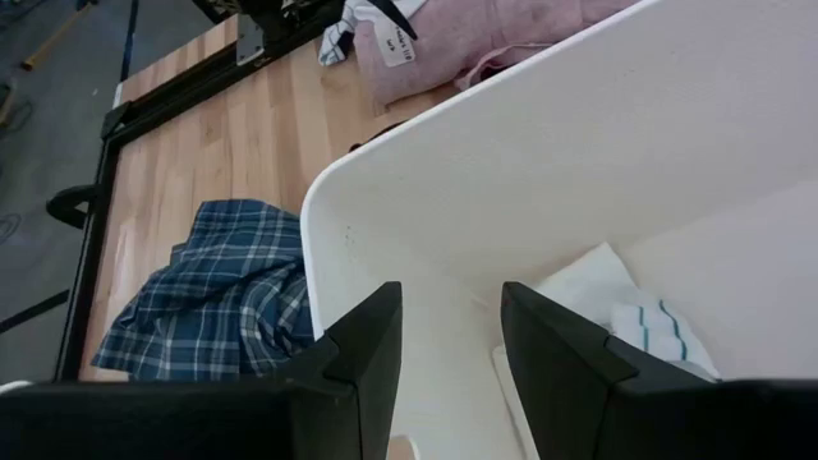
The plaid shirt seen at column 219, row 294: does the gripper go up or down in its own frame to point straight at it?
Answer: down
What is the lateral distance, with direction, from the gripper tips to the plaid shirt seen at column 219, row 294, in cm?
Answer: left: 17.7 cm
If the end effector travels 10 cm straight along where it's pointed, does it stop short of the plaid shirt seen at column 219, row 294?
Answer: yep
